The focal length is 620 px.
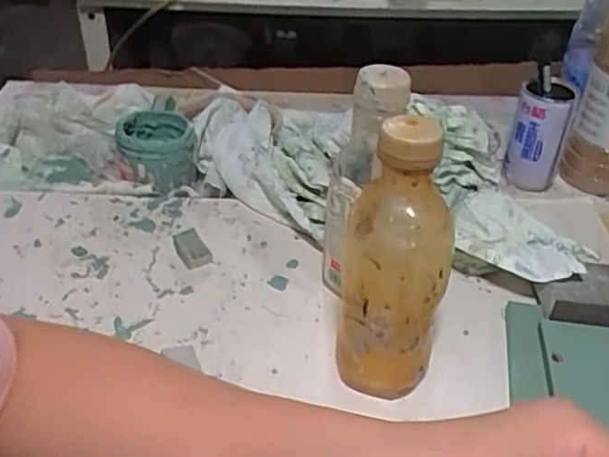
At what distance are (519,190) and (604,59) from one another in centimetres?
17.5

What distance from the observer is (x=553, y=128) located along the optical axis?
0.674 m

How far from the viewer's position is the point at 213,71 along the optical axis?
919mm

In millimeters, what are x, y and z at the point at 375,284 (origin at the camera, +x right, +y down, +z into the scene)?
(47, 37, 404)

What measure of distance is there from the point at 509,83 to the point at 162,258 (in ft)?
1.923

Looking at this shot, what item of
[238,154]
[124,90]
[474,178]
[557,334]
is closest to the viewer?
[557,334]

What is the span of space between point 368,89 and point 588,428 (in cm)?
27.0

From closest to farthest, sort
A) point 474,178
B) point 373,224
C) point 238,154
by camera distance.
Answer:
point 373,224
point 474,178
point 238,154

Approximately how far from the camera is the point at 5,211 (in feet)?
2.091

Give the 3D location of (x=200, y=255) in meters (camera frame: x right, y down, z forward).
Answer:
(-0.097, 0.025, 0.580)

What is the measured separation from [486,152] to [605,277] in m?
0.174

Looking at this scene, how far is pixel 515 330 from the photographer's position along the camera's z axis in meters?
0.538

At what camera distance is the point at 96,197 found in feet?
2.137

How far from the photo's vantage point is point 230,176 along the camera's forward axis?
2.232 feet

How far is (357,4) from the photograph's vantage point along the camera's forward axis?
1.218 m

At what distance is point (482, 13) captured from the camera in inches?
50.92

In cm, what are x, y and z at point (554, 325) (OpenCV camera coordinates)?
(20.9, 8.1, 50.6)

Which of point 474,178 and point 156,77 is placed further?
point 156,77

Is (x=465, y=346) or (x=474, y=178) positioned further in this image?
(x=474, y=178)

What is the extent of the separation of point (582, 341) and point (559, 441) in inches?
11.31

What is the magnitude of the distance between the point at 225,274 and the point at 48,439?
0.278m

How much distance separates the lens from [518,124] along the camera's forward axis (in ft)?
2.313
